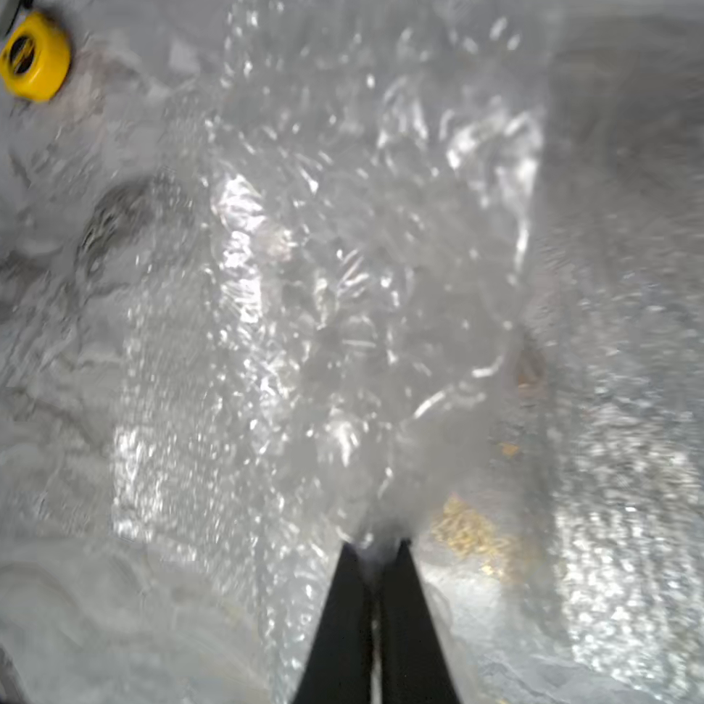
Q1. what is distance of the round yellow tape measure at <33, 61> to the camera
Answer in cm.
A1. 38.4 centimeters

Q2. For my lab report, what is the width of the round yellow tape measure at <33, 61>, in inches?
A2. 2.2 inches

